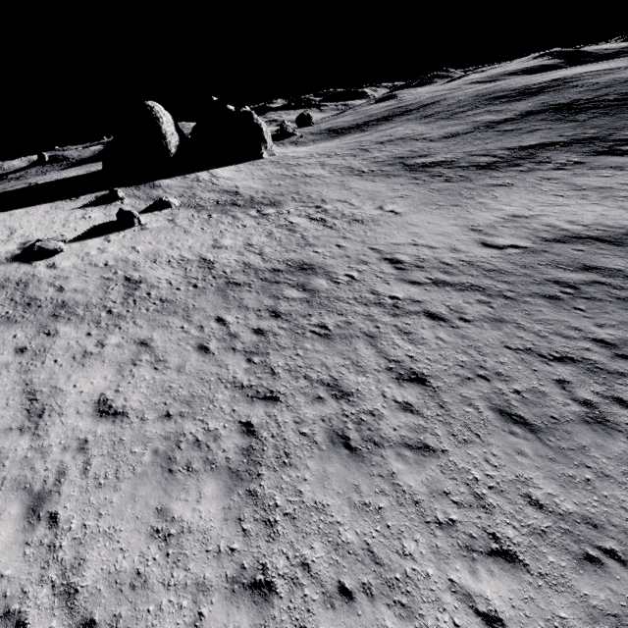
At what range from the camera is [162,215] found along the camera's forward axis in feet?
78.4

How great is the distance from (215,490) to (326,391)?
11.8 feet

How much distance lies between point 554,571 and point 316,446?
182 inches

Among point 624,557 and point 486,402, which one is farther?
point 486,402

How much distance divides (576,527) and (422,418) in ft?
10.5

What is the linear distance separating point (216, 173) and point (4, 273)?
23879mm

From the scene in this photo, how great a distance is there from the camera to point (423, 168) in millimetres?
28828

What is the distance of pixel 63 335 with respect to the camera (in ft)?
38.6

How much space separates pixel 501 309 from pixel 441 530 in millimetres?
7851

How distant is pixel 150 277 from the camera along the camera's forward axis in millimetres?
15641

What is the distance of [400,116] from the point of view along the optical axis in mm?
71000

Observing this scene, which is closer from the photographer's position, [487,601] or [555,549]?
[487,601]

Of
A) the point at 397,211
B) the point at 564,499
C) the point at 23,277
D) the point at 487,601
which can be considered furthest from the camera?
the point at 397,211

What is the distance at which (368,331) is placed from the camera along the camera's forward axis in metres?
10.8

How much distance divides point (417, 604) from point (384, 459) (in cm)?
243

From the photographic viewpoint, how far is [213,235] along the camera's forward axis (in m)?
20.3

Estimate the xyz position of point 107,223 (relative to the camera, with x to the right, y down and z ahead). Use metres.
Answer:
(-14.66, -6.44, 22.28)

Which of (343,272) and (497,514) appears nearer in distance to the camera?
(497,514)

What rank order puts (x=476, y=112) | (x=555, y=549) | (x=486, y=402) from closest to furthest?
(x=555, y=549) < (x=486, y=402) < (x=476, y=112)

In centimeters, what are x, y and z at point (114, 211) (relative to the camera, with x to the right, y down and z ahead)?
(-1551, -797, 2439)

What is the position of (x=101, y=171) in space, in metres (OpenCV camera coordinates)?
(-24.99, -16.80, 36.94)

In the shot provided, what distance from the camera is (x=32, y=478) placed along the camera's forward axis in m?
7.22

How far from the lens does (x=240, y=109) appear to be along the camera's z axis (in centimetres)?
3881
